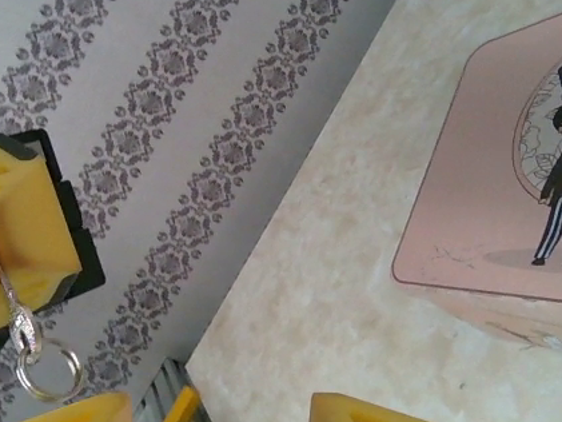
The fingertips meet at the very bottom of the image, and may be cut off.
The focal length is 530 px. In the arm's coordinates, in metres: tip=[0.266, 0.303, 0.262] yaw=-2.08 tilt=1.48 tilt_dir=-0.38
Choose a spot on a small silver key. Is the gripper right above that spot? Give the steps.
Small silver key: pixel (23, 325)
Where the gripper would land: right of the picture
Error right in the picture ≈ -0.038 m
Error up in the picture ≈ 0.036 m
Picture right, in the arm's axes = (cos(yaw), sin(yaw)) = (cos(-2.08), sin(-2.08)) = (-0.487, -0.873)
Picture up, in the arm's axes = (-sin(yaw), cos(yaw)) = (0.873, -0.487)
Move = error right × picture right + error up × picture up = -0.038 × (-0.487, -0.873) + 0.036 × (0.873, -0.487) = (0.050, 0.016) m
Target = tip + move = (0.266, 0.303) + (0.050, 0.016) = (0.316, 0.319) m
Distance to move = √(0.050² + 0.016²) = 0.052 m
Lined up (within 0.02 m)? 0.052 ≥ 0.02, so no
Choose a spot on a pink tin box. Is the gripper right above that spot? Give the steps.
Pink tin box: pixel (538, 202)
Where the gripper would land: right of the picture
Error right in the picture ≈ 0.045 m, ignoring height (the point only appears left of the landing spot because of the viewpoint)
Error up in the picture ≈ 0.159 m
Picture right, in the arm's axes = (cos(yaw), sin(yaw)) = (cos(-2.08), sin(-2.08)) = (-0.487, -0.873)
Picture up, in the arm's axes = (-sin(yaw), cos(yaw)) = (0.873, -0.487)
Move = error right × picture right + error up × picture up = 0.045 × (-0.487, -0.873) + 0.159 × (0.873, -0.487) = (0.117, -0.117) m
Target = tip + move = (0.266, 0.303) + (0.117, -0.117) = (0.383, 0.186) m
Distance to move = √(0.117² + (-0.117)²) = 0.165 m
Lined up (within 0.02 m)? 0.165 ≥ 0.02, so no
